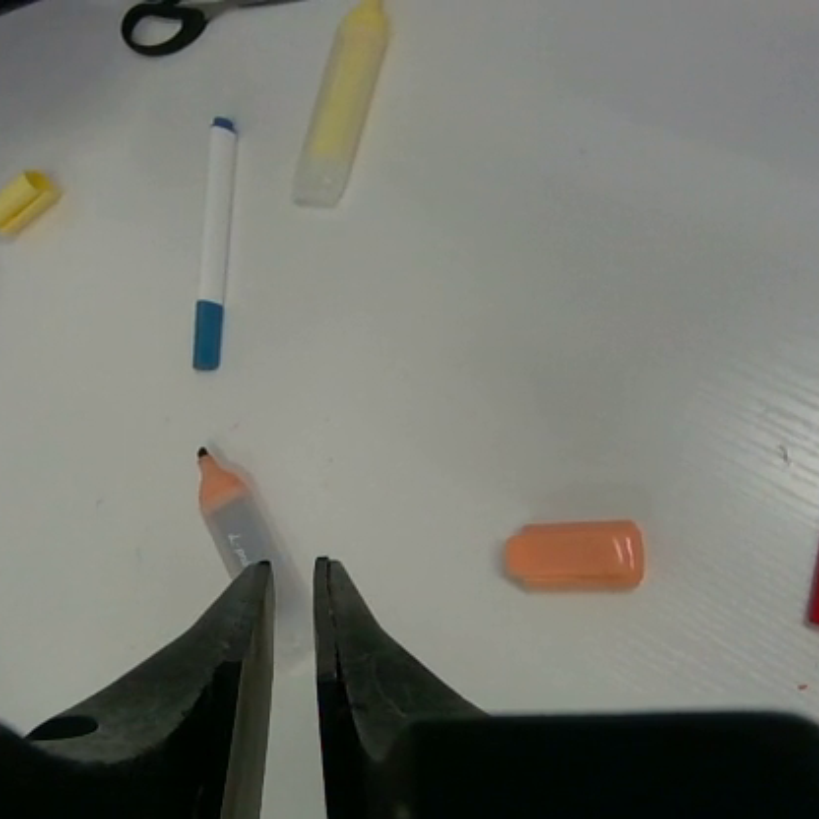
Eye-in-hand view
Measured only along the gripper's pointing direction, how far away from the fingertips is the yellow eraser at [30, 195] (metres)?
Approximately 0.294 metres.
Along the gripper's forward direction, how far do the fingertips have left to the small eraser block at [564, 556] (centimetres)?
About 7.1 centimetres along the axis.
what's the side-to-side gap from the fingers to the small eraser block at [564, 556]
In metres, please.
0.090 metres to the right.
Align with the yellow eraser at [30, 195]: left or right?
Hmm, left.
